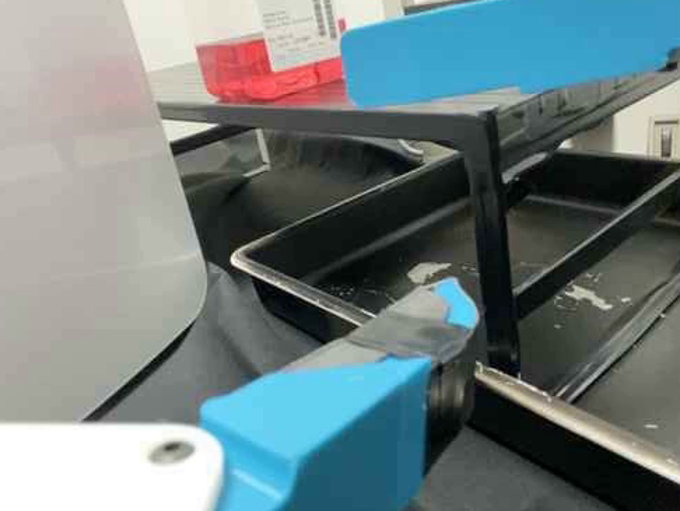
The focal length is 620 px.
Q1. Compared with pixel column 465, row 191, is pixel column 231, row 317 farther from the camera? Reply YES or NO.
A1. NO.

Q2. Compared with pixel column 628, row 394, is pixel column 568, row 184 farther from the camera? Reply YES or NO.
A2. YES.

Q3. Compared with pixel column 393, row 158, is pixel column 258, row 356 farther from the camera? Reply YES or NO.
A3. NO.

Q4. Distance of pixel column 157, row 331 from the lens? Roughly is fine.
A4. Approx. 0.39m.

